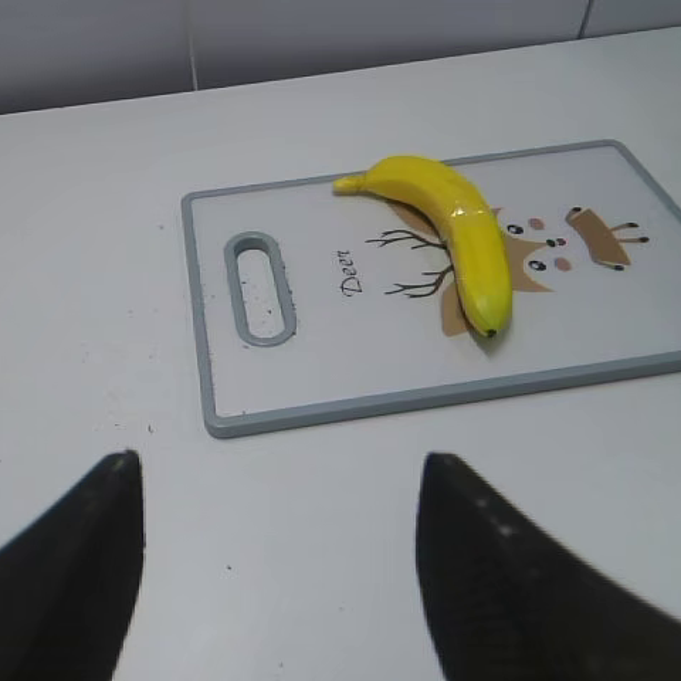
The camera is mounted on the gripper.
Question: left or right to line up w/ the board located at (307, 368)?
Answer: Right

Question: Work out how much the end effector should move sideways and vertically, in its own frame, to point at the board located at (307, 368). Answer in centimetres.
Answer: Right 2 cm and down 11 cm

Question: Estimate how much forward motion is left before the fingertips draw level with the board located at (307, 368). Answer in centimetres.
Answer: 30 cm

